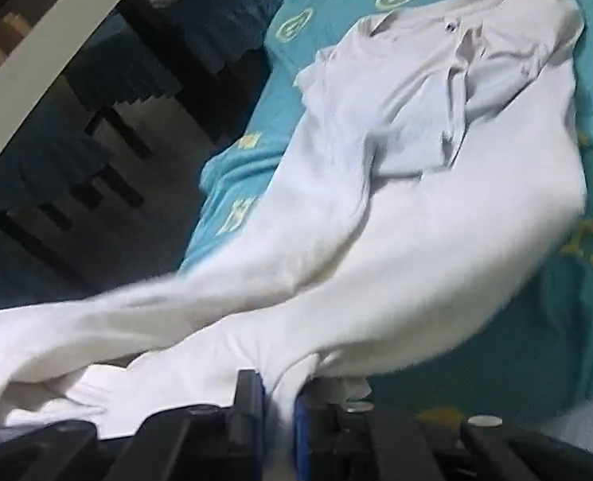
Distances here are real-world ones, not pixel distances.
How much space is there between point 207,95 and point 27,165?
48.5 cm

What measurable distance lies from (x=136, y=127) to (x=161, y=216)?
521 millimetres

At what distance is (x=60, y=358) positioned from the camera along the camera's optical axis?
0.218 metres

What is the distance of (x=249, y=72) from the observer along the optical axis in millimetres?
1555

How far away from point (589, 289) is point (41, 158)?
4.274ft

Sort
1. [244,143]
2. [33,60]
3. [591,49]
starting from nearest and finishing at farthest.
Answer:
1. [591,49]
2. [244,143]
3. [33,60]

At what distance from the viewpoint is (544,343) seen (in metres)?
0.362

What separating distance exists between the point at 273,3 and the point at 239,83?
28.0 centimetres

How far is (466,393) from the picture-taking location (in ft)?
1.217

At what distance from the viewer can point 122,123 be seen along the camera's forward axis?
176.2cm

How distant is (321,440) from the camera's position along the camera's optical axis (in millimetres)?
97

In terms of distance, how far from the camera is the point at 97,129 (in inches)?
75.63

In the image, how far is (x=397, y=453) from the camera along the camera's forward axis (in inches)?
3.17

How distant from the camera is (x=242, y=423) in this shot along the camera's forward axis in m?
0.100

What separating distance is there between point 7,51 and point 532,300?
843mm

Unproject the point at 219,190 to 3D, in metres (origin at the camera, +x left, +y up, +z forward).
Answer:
(0.091, 0.060, 0.698)

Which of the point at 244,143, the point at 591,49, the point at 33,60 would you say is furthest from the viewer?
the point at 33,60

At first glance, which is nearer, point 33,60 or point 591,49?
point 591,49

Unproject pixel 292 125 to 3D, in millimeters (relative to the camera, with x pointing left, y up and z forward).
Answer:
(4, 136, 691)

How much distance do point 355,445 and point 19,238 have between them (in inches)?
54.31

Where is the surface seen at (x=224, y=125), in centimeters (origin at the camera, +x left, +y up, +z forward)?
(15.4, 24.8, 125.2)

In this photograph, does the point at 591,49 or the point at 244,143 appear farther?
the point at 244,143
